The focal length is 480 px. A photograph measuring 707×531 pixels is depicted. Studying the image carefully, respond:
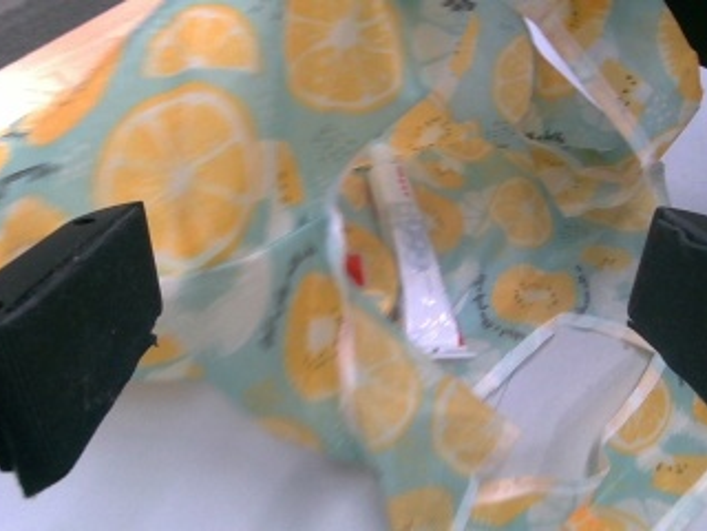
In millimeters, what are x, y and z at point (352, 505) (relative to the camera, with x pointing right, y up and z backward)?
(0, -105, -209)

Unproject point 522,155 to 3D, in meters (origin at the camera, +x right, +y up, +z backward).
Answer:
(0.101, 0.065, -0.284)

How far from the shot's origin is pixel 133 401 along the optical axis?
223 millimetres

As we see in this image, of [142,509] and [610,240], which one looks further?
[610,240]

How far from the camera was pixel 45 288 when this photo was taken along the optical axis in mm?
62

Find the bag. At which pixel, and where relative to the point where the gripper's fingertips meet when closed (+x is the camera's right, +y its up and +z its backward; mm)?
(206, 167), offset (-60, 31, -66)

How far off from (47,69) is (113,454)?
0.29m

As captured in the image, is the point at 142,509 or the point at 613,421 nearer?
the point at 142,509

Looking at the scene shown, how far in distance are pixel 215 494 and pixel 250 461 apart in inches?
0.75

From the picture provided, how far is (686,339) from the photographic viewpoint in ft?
0.24

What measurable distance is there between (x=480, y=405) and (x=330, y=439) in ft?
0.19

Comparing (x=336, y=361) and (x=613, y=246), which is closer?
(x=336, y=361)

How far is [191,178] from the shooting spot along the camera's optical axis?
0.572ft

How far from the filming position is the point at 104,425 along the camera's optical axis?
21.6 cm

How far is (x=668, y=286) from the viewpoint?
0.250 ft

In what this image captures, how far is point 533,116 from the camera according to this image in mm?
258

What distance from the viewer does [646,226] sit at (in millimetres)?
285

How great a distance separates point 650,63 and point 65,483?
0.977ft

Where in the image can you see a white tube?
(416, 277)
